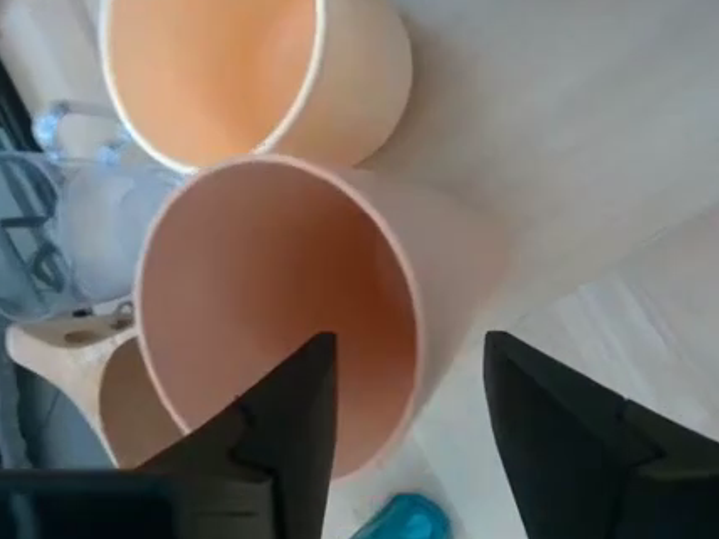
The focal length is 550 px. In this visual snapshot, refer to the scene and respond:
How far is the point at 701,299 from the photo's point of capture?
0.318m

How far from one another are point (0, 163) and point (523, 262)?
228 millimetres

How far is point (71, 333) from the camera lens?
0.271m

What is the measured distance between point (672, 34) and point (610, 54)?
20mm

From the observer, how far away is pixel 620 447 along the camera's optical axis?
0.062 m

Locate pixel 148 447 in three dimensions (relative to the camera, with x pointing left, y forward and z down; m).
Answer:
(0.099, 0.256, 0.084)

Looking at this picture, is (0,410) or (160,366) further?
(0,410)

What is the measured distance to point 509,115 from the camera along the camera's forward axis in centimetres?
21.2

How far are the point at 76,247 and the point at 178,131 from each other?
11.8 centimetres

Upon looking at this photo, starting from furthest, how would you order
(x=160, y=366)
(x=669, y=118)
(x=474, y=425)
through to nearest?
1. (x=474, y=425)
2. (x=669, y=118)
3. (x=160, y=366)

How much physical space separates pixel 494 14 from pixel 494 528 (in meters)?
0.346

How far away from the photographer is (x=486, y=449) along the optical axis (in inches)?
15.32

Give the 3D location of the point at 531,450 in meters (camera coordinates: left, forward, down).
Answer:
(-0.026, 0.083, 0.028)

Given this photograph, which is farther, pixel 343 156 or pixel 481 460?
pixel 481 460

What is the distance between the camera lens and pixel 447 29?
0.217 m

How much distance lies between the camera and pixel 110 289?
0.883 feet

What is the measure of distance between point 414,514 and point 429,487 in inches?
1.02

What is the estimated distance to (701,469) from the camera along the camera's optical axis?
57 mm

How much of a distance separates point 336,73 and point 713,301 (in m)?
0.278

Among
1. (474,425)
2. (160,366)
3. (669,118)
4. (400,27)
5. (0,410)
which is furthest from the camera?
(0,410)

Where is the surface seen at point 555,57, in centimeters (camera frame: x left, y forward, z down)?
(-7.4, 20.2, -8.0)

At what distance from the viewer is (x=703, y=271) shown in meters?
0.316

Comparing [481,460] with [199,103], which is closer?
[199,103]
